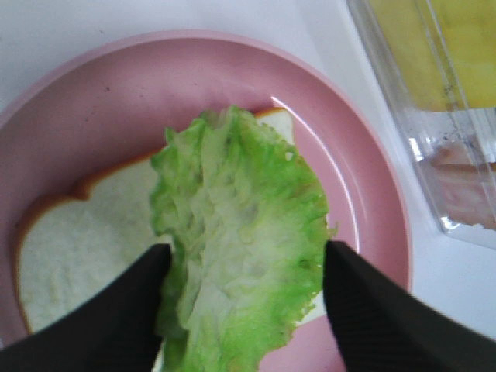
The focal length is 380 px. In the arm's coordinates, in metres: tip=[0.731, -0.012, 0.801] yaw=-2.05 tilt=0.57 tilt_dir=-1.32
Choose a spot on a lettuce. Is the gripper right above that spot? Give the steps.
Lettuce: pixel (240, 203)
Going straight down, the gripper lands at: (185, 237)
Error right in the picture ≈ 0.015 m
Error up in the picture ≈ 0.018 m
Picture right, in the arm's axes = (cos(yaw), sin(yaw)) = (cos(-2.05), sin(-2.05)) = (-0.461, -0.887)
Picture up, in the arm's axes = (-sin(yaw), cos(yaw)) = (0.887, -0.461)
Move = error right × picture right + error up × picture up = 0.015 × (-0.461, -0.887) + 0.018 × (0.887, -0.461) = (0.009, -0.022) m
Target = tip + move = (0.731, -0.012) + (0.009, -0.022) = (0.740, -0.034) m
Distance to move = √(0.009² + (-0.022)²) = 0.024 m
Lined up (within 0.02 m)? 0.024 ≥ 0.02, so no
